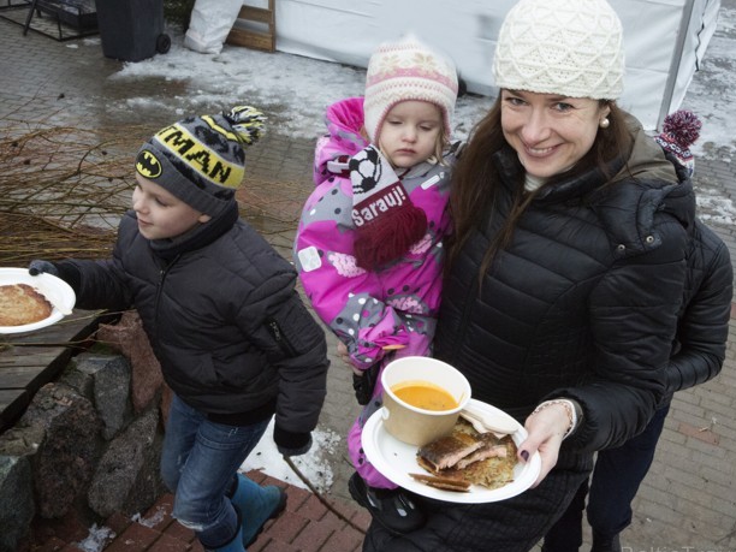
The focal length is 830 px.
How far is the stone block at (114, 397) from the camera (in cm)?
336.8
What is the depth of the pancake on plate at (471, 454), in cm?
206.6
